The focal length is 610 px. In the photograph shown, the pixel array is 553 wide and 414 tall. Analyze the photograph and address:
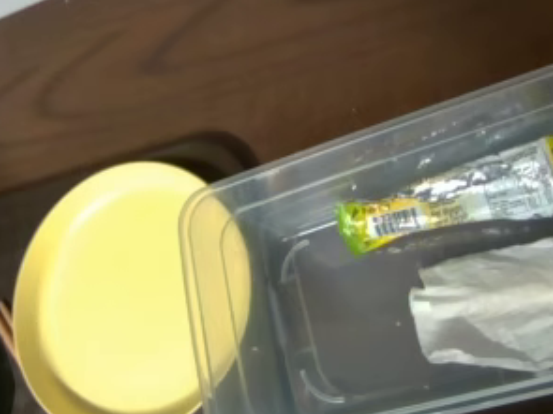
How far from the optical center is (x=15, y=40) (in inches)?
21.50

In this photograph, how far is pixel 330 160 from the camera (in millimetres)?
315

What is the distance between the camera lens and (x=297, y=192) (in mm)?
341

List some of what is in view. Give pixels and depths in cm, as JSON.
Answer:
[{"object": "snack wrapper", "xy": [463, 195], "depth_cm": 33.2}]

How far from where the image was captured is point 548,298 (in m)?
0.32

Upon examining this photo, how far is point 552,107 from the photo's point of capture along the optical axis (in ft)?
1.03

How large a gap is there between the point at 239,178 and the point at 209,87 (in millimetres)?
167

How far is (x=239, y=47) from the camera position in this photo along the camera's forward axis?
0.46 metres

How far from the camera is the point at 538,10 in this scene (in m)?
0.38

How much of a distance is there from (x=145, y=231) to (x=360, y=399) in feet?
0.63

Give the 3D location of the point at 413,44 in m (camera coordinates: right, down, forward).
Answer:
(0.094, -0.111, 0.405)

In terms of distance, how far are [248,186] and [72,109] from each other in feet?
0.82

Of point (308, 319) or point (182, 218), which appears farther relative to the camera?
point (308, 319)

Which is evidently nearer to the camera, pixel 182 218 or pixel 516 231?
pixel 182 218

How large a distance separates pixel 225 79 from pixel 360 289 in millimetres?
188

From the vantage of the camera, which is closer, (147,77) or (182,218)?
(182,218)

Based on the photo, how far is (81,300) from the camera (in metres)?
0.46

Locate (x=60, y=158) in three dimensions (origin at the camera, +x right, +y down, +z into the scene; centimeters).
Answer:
(-17.3, -4.0, 49.6)
